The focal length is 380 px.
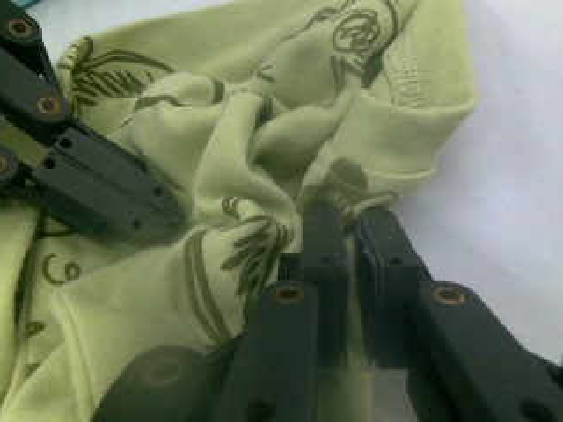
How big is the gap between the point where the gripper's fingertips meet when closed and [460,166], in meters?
0.045

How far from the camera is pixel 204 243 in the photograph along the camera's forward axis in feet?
0.320

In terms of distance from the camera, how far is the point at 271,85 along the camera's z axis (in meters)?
0.120

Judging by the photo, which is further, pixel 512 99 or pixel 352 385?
pixel 512 99

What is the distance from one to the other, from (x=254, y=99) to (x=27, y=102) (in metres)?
0.067

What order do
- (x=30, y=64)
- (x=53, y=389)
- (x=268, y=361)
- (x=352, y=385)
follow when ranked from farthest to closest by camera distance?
(x=30, y=64)
(x=53, y=389)
(x=352, y=385)
(x=268, y=361)

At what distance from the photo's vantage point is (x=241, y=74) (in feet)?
0.509

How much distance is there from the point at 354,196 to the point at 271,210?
2.4 cm

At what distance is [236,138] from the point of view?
0.111 meters

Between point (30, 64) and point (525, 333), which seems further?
point (30, 64)

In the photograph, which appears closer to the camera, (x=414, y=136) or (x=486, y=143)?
(x=414, y=136)

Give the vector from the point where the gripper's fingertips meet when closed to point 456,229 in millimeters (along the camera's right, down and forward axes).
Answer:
(35, -1, -1)

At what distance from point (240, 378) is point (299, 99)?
89 millimetres

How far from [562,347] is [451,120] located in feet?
0.212

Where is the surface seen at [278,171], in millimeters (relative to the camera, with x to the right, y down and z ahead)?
(-1, -12, 120)

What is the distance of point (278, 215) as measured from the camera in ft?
0.350

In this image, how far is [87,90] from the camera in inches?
6.51

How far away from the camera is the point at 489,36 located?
13.3cm

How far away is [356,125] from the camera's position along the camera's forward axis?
3.84 inches

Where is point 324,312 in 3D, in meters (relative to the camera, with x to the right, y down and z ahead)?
(0.009, 0.020, 0.077)

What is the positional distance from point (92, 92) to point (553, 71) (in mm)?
177

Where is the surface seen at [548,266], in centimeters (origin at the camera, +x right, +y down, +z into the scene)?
(7.3, 1.5, 9.9)

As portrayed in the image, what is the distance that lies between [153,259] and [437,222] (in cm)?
8.2

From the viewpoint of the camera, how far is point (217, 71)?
0.533 ft

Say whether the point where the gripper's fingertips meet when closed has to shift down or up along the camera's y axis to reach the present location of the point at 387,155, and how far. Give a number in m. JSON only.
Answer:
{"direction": "up", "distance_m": 0.020}

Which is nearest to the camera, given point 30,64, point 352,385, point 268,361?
point 268,361

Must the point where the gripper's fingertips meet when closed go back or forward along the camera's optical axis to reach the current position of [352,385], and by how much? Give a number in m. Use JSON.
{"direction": "back", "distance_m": 0.029}
